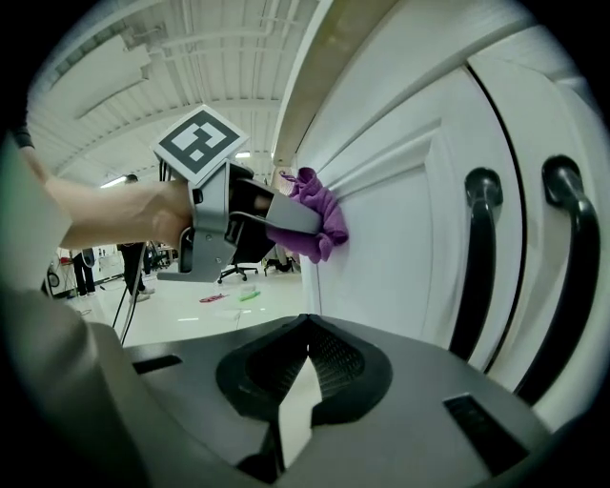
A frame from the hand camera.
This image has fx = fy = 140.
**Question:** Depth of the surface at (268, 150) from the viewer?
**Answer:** Depth: 132.2 inches.

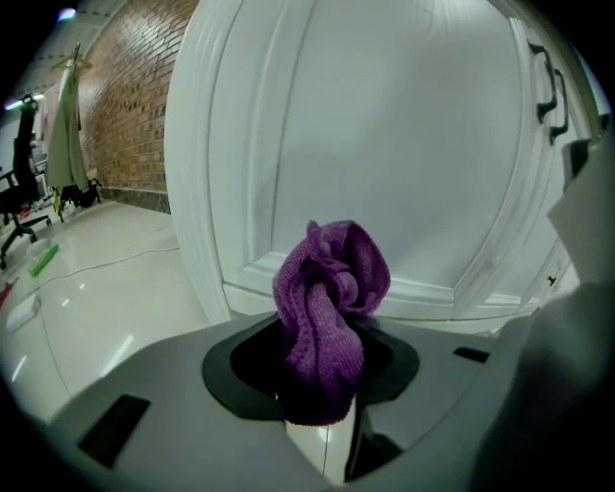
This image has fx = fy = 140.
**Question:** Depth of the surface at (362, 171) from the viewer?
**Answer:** Depth: 3.0 inches.

